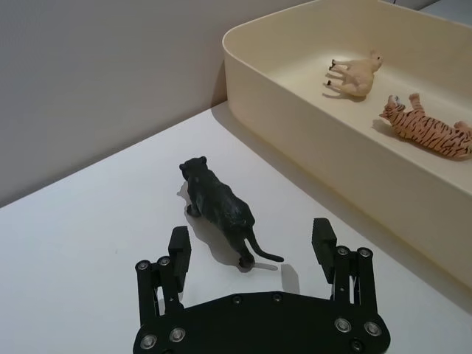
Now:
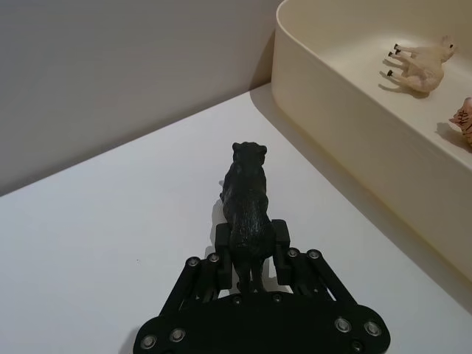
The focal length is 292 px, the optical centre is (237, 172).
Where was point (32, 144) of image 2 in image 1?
[20, 162]
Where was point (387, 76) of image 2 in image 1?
[328, 86]
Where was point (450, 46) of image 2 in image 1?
[378, 58]
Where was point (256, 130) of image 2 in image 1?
[217, 142]
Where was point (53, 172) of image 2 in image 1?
[39, 189]
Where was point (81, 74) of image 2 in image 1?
[61, 99]
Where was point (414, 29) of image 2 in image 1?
[348, 46]
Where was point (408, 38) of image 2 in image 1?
[345, 54]
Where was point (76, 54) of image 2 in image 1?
[56, 83]
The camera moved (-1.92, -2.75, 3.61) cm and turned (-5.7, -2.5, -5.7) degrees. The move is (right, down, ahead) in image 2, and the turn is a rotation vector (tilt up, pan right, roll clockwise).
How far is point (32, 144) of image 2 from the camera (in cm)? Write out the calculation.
Same point in image 1: (20, 162)
Lens distortion: small
Without the rotation = (20, 162) rotated by (5.7, 2.5, 5.7) degrees = (40, 113)
Shift in y = 113 - 144 = -31 px
Pixels from centre = 113 - 172 = -59 px
Depth = (focal length * move down - pixels from centre * move ahead) / shift = (292 * (-2.75) - (-59) * 3.61) / (-31) = (-803 - (-212.99)) / (-31) = -590.01 / (-31) = 19.0 cm
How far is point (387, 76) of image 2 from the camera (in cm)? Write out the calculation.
Same point in image 1: (328, 86)
Lens distortion: small
Without the rotation = (328, 86) rotated by (5.7, 2.5, 5.7) degrees = (356, 63)
Shift in x = 356 - 387 = -31 px
Pixels from centre = 356 - 237 = 119 px
Depth = (focal length * move right - pixels from centre * move ahead) / shift = (292 * (-1.92) - 119 * 3.61) / (-31) = (-560.64 - 429.59) / (-31) = -990.23 / (-31) = 31.9 cm
